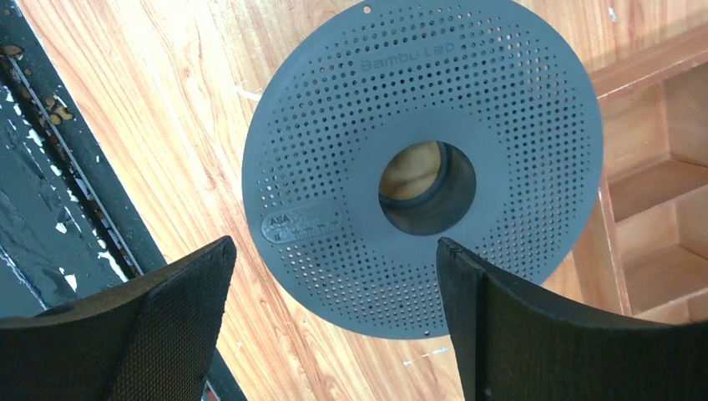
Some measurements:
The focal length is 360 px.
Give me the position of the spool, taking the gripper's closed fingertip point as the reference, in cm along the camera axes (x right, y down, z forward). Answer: 5.5, -8.0, 2.6
